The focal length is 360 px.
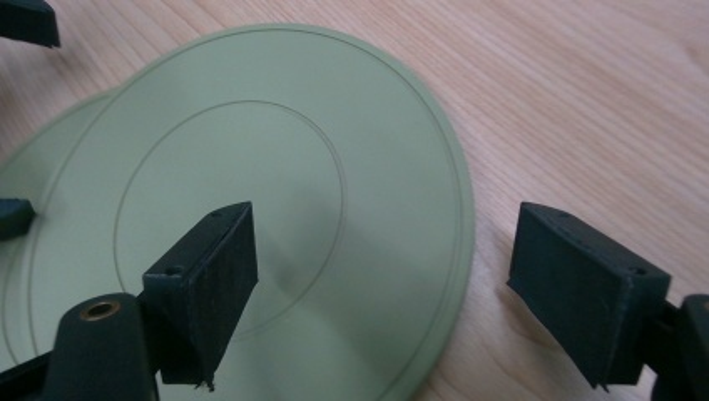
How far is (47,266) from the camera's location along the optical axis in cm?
12.8

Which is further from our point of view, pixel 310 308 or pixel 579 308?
pixel 310 308

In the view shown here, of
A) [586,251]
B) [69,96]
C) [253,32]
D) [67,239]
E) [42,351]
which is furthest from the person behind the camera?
[69,96]

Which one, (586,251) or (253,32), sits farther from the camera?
(253,32)

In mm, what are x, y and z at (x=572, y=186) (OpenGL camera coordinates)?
(70, 4, -116)

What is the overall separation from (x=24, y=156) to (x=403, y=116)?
160 millimetres

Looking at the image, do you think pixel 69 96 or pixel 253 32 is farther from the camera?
pixel 69 96

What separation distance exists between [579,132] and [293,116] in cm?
10.0

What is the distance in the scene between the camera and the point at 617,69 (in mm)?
126

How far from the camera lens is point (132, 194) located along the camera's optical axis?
13.4 centimetres

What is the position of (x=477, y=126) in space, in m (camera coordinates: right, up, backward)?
(0.044, 0.026, -0.129)

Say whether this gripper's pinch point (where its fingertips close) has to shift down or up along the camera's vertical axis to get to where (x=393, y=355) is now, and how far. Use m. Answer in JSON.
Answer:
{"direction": "down", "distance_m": 0.039}

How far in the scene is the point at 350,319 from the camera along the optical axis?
110 mm

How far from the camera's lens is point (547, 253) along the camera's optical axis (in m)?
0.078

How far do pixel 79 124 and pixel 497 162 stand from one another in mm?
169

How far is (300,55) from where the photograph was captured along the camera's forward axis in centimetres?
14.4

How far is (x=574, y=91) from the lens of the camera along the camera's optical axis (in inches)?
4.98

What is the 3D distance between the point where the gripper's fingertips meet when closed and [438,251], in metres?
0.020

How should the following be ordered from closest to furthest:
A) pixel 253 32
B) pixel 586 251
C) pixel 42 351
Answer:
pixel 586 251, pixel 42 351, pixel 253 32

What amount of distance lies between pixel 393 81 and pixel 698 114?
3.89 inches

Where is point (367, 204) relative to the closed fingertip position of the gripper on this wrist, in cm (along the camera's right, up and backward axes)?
(-0.4, 0.5, -0.9)

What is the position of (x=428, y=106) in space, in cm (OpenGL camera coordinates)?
(2.7, 3.4, -13.0)

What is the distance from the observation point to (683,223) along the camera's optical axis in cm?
10.7

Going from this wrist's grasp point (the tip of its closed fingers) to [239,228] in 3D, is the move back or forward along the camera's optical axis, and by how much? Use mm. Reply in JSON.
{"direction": "back", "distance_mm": 31}

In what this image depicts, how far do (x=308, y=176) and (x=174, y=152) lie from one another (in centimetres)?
5.4

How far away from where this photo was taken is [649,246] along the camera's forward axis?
0.107 meters

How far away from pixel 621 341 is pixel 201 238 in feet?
0.261
